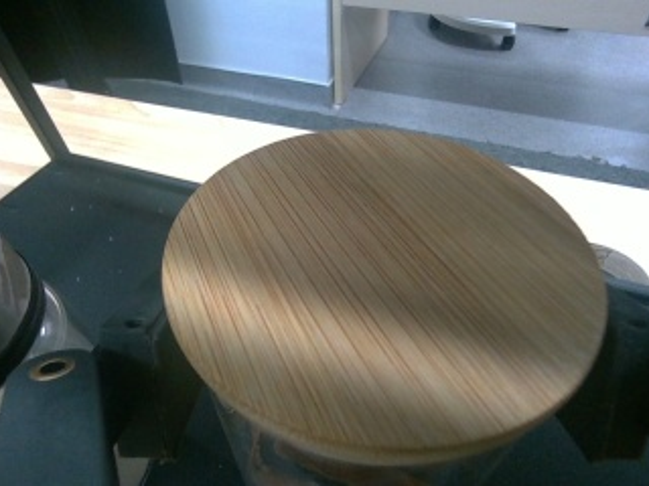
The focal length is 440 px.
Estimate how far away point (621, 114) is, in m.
1.426
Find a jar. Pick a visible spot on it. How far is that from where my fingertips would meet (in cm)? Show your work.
Where the fingertips would meet: at (359, 268), depth ≈ 11.2 cm
Jar: at (382, 294), depth ≈ 6.6 cm
Forward = object depth - fingertip depth = 6.6 - 11.2 = -4.6 cm
Right of the fingertips ≈ 0.0 cm
Down from the fingertips ≈ 0.1 cm
Straight-line distance = sqrt(forward^2 + right^2 + down^2) = sqrt((-4.6)^2 + 0.0^2 + 0.1^2) = 4.6 cm
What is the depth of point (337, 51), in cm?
136.2
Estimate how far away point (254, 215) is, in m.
0.077
